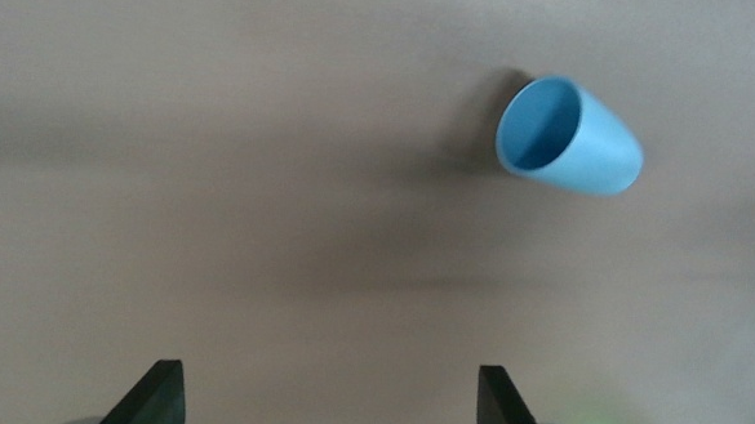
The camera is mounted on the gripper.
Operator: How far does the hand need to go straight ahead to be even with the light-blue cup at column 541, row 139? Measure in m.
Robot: About 0.249 m
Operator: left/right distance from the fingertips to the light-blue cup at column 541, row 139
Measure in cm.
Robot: Right 15.4 cm
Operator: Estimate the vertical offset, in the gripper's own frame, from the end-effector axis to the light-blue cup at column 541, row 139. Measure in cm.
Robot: Up 9.3 cm
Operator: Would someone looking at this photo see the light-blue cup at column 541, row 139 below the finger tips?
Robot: No
